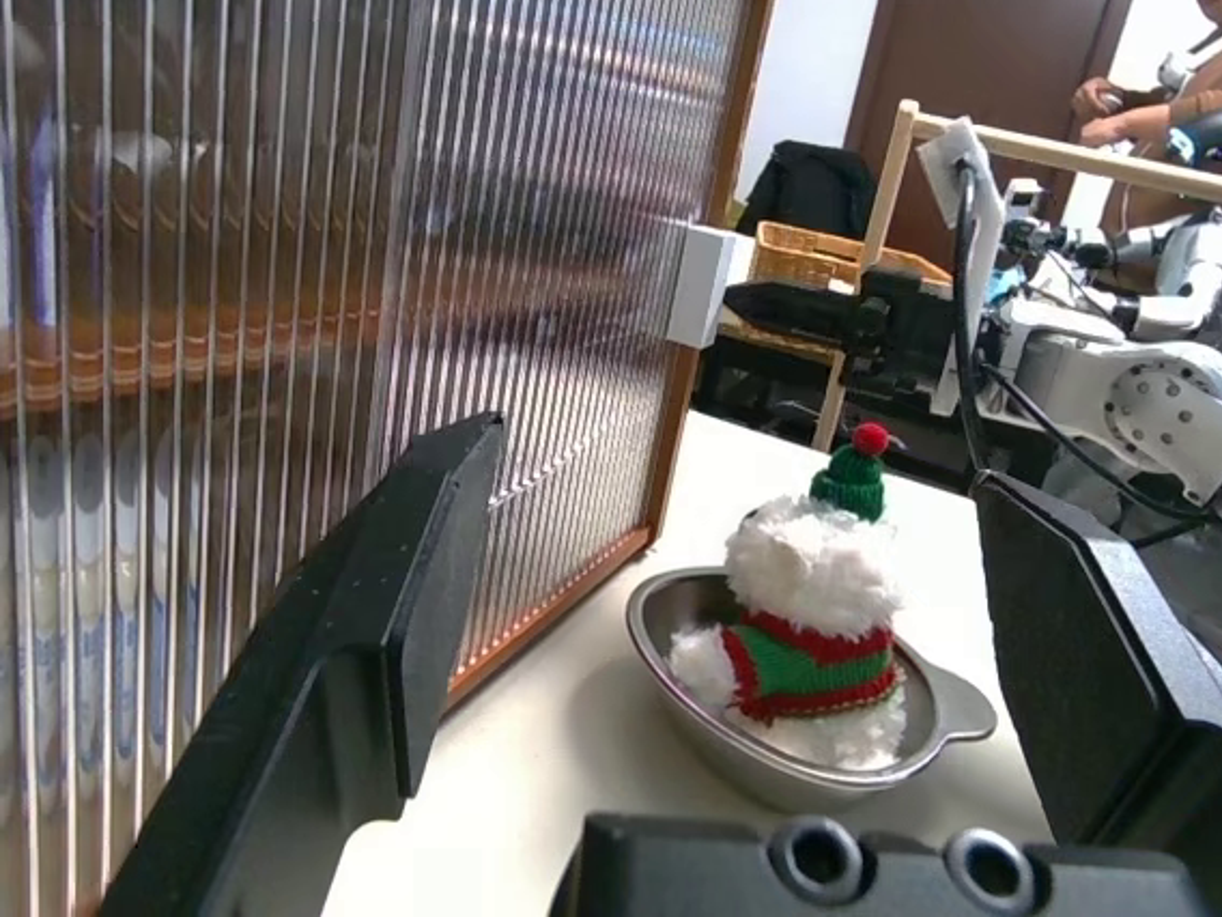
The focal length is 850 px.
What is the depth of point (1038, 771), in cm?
8.9
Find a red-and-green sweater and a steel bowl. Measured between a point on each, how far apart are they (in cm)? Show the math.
Red-and-green sweater: pixel (790, 670), depth ≈ 33.9 cm
Steel bowl: pixel (949, 711), depth ≈ 35.1 cm
Offset in the image plane ≈ 7.1 cm
Depth offset = 35.1 - 33.9 = 1.2 cm
Straight-line distance = √(offset in the image plane² + depth offset²) = √(7.1² + 1.2²) = 7.2 cm
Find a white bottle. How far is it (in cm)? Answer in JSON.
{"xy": [89, 470], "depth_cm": 16.5}
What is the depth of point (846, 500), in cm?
34.5
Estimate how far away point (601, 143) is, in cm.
30.3
